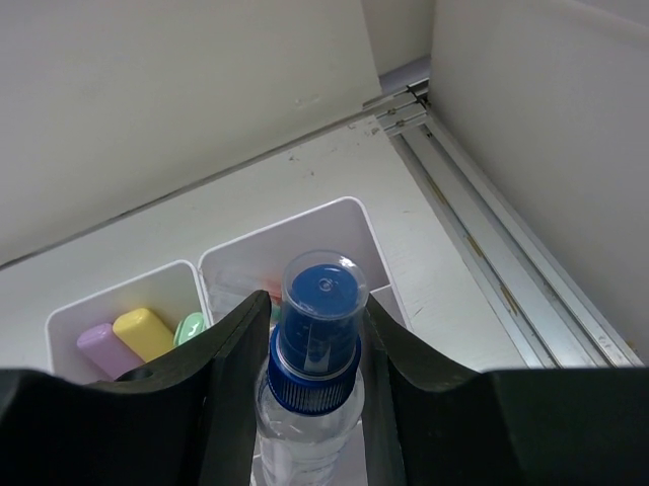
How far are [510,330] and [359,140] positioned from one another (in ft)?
0.864

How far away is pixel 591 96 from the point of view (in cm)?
25.6

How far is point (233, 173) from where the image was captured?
1.606 ft

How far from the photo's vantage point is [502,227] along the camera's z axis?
0.354 m

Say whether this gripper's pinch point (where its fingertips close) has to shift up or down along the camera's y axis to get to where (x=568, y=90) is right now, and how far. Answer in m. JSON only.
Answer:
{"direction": "up", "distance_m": 0.127}

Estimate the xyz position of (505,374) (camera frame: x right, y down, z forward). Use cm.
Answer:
(1.5, 1.1, 3.3)

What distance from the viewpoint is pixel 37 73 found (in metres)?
0.396

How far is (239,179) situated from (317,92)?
14.1 centimetres

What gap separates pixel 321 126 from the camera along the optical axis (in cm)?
51.4

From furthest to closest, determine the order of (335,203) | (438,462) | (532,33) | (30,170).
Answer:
(30,170) > (532,33) > (335,203) > (438,462)

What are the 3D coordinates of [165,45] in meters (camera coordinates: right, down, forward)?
(-0.164, -0.205, 0.404)

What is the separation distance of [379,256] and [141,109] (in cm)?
37.4

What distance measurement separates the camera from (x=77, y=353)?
0.770 ft

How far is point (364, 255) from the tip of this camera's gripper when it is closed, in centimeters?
9.2

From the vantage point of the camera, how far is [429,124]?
1.527ft

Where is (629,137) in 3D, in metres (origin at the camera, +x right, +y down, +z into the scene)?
(0.180, -0.065, 0.236)

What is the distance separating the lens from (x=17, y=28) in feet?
1.203

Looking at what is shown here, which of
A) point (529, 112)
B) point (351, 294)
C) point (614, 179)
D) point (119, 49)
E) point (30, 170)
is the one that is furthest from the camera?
point (30, 170)

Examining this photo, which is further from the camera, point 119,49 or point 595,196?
point 119,49

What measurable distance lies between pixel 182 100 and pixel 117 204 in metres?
0.175

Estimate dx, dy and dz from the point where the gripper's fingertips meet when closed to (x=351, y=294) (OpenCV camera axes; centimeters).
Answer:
(1.3, -0.5, -3.0)

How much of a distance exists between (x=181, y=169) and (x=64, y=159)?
13.0cm

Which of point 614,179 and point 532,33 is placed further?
point 532,33

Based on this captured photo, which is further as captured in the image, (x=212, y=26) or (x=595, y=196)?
(x=212, y=26)

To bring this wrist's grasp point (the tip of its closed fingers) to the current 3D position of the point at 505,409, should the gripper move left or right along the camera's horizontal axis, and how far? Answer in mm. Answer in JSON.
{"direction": "right", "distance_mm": 20}

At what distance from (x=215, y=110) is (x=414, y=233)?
278 mm

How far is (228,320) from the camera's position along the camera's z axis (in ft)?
0.361
